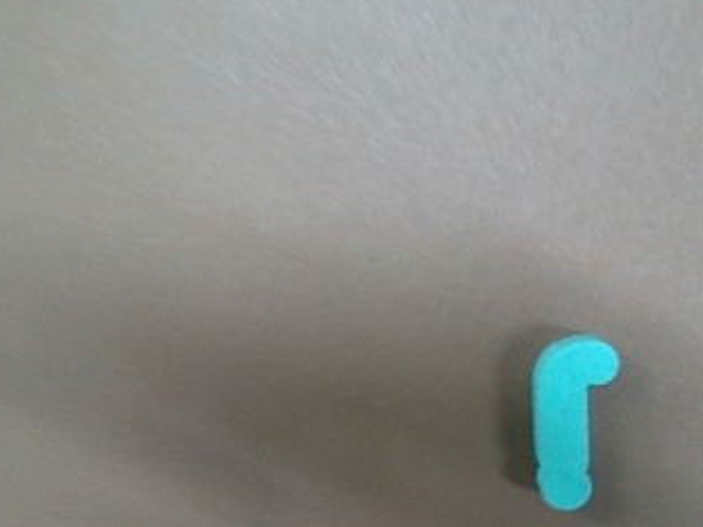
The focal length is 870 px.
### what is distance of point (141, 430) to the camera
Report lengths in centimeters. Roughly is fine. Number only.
17

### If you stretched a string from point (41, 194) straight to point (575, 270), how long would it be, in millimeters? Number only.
102

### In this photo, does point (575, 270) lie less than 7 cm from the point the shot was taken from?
No.

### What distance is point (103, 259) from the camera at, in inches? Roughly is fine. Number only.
7

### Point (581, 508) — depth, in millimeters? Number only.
166

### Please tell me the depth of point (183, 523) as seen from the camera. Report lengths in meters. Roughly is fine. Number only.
0.17

